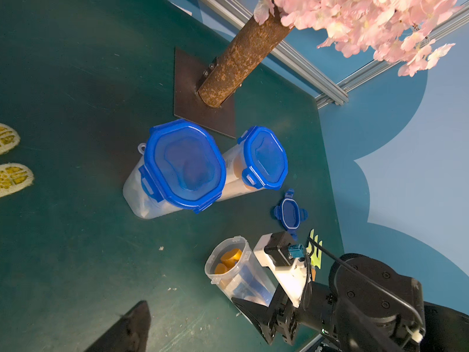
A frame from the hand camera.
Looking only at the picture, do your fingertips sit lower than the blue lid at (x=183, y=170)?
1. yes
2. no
1. yes
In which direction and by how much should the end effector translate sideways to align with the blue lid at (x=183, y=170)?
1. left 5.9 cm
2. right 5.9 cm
1. left 5.9 cm
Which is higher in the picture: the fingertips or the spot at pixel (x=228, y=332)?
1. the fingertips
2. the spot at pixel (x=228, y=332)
1. the fingertips
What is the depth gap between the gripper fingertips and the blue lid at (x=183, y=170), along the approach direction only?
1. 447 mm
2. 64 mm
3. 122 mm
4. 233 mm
3. 122 mm
